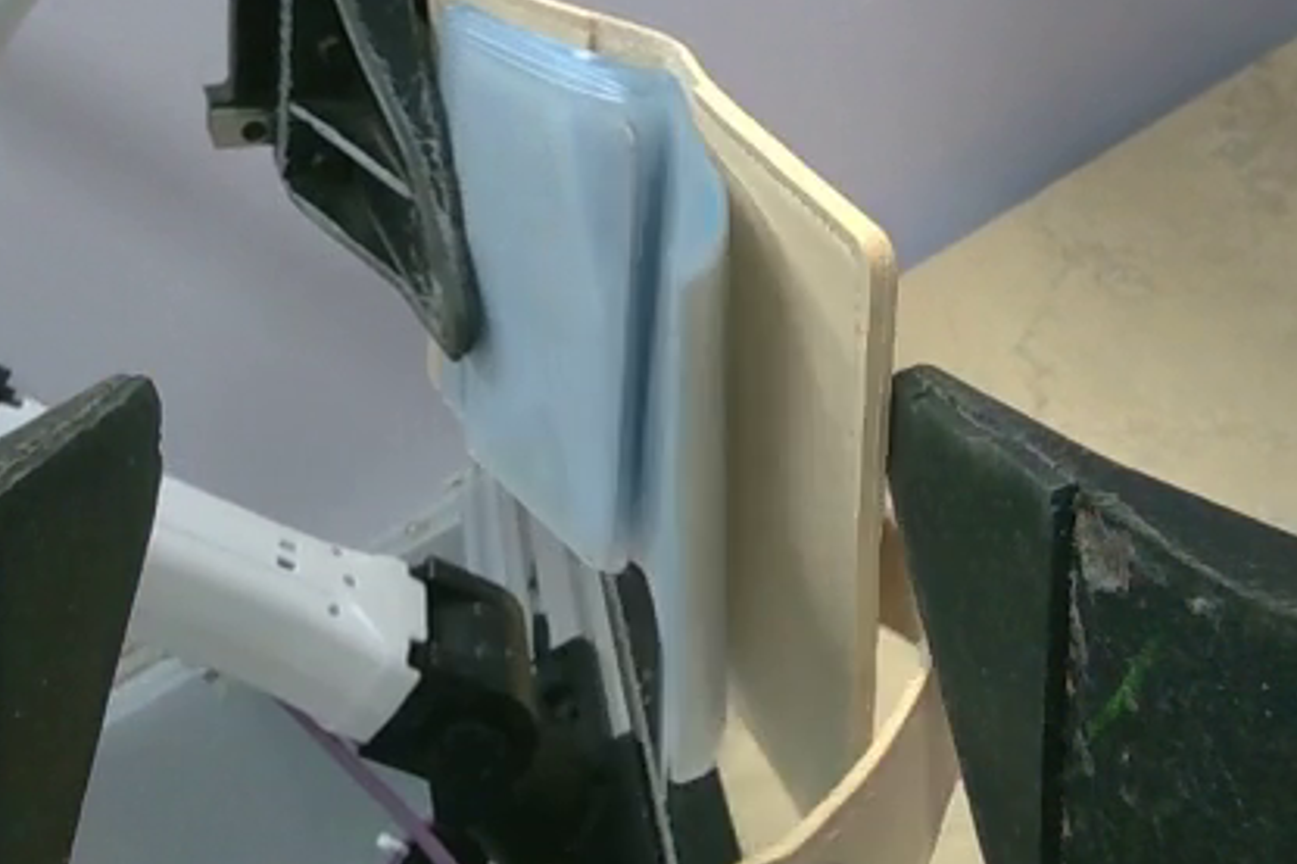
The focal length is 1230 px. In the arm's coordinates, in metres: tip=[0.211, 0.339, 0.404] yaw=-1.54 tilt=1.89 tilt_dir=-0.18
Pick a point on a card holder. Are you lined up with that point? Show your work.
Card holder: at (802, 400)
Spot straight below the gripper: (771, 703)
Offset right in the picture: about 0.027 m
Offset up in the picture: about 0.003 m
Picture right, in the arm's axes = (cos(yaw), sin(yaw)) = (cos(-1.54), sin(-1.54)) = (0.031, -1.000)
Picture up, in the arm's axes = (-sin(yaw), cos(yaw)) = (1.000, 0.031)
Move = offset right * picture right + offset up * picture up = 0.027 * (0.031, -1.000) + 0.003 * (1.000, 0.031) = (0.004, -0.027) m
Target = tip + move = (0.211, 0.339) + (0.004, -0.027) = (0.215, 0.312) m
Distance to move = sqrt(0.004^2 + (-0.027)^2) = 0.027 m
Lined up (within 0.02 m)? 0.027 >= 0.02, so no
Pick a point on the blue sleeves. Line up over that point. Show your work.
Blue sleeves: at (568, 307)
Spot straight below the gripper: (771, 703)
Offset right in the picture: about -0.006 m
Offset up in the picture: about 0.055 m
Picture right, in the arm's axes = (cos(yaw), sin(yaw)) = (cos(-1.54), sin(-1.54)) = (0.031, -1.000)
Picture up, in the arm's axes = (-sin(yaw), cos(yaw)) = (1.000, 0.031)
Move = offset right * picture right + offset up * picture up = -0.006 * (0.031, -1.000) + 0.055 * (1.000, 0.031) = (0.055, 0.008) m
Target = tip + move = (0.211, 0.339) + (0.055, 0.008) = (0.266, 0.347) m
Distance to move = sqrt(0.055^2 + 0.008^2) = 0.056 m
Lined up to begin with (within 0.02 m)? 0.056 >= 0.02, so no
